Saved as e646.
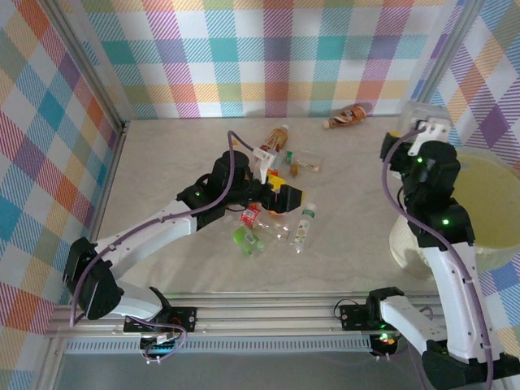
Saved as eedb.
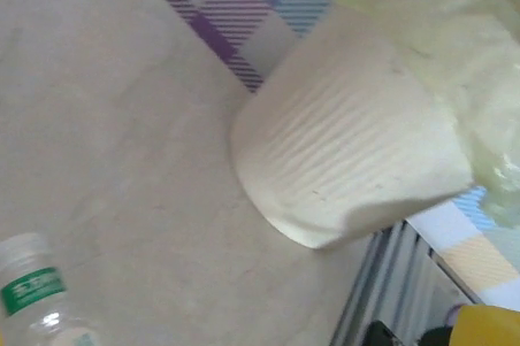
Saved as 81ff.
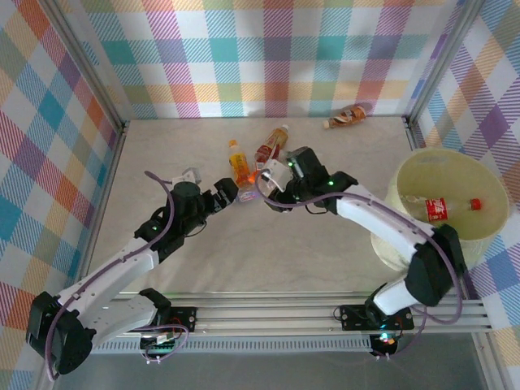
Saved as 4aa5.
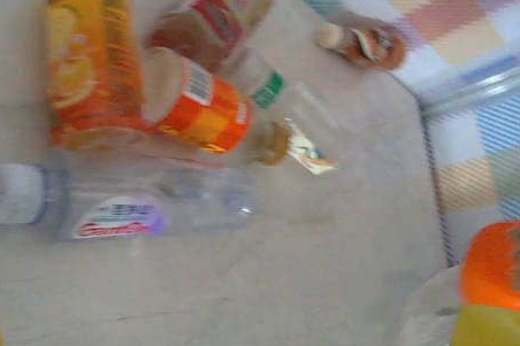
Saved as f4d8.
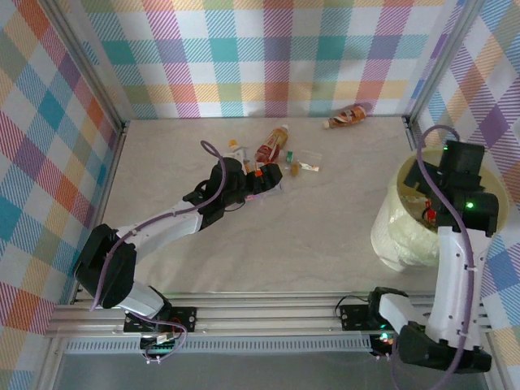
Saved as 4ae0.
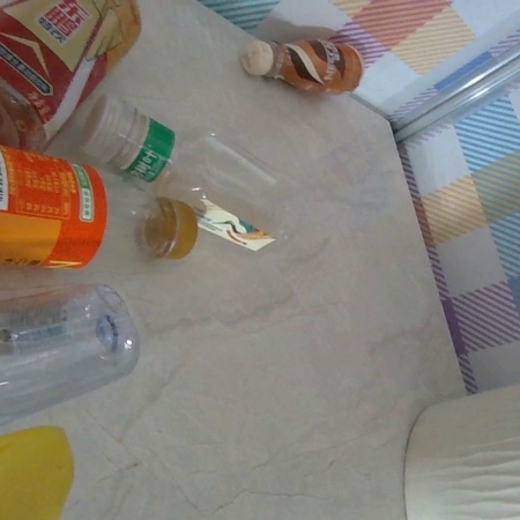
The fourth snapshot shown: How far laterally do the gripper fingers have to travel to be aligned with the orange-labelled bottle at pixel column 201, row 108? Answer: Left 1.4cm.
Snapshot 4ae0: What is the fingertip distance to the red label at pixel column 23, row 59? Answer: 23.2cm.
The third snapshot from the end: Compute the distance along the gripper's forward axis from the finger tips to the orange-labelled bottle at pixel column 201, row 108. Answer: 24.0cm.
